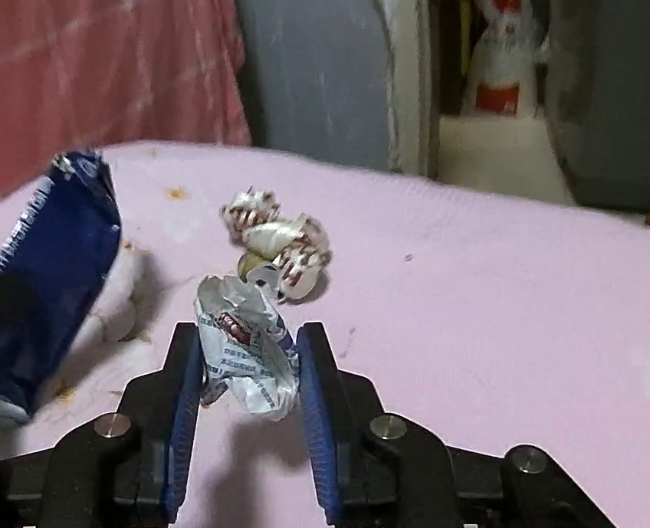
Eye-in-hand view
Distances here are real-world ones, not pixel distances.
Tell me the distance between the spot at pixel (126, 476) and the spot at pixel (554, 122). roughly 1425 millimeters
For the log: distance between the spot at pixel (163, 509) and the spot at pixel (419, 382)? roughly 121 millimeters
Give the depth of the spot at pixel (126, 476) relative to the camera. roughly 68 millimeters
